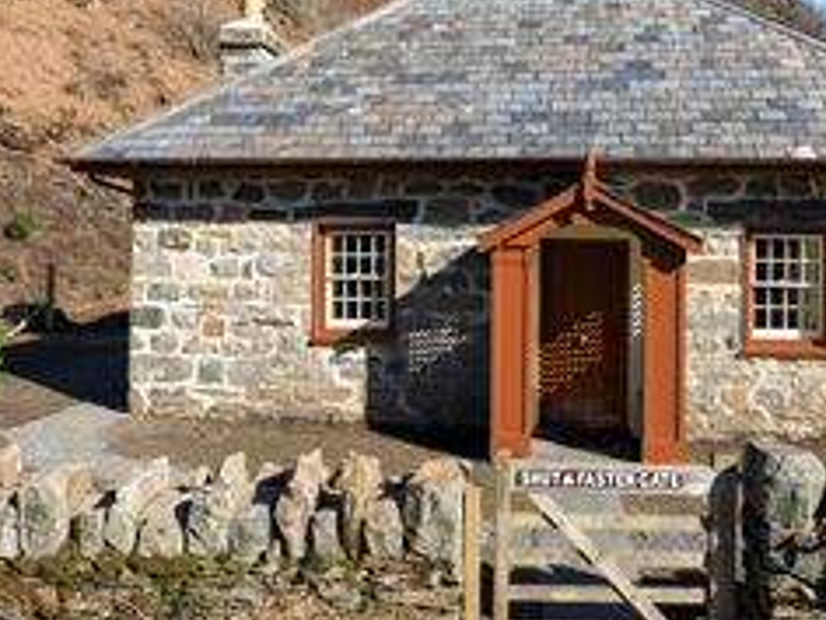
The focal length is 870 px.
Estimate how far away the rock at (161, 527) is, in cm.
475.8
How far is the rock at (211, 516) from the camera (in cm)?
473.8
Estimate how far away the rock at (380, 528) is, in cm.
472.3
